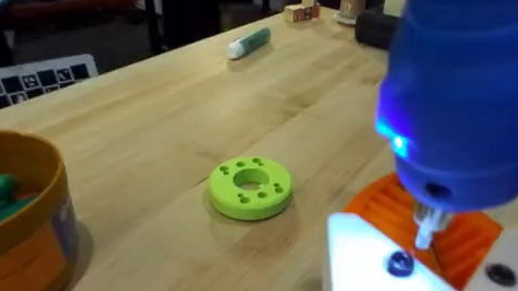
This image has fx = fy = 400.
- I'm curious how wide the lime-green disc seen at (x=250, y=186) is. Use a full sentence.
- The lime-green disc seen at (x=250, y=186) measures 85mm across.
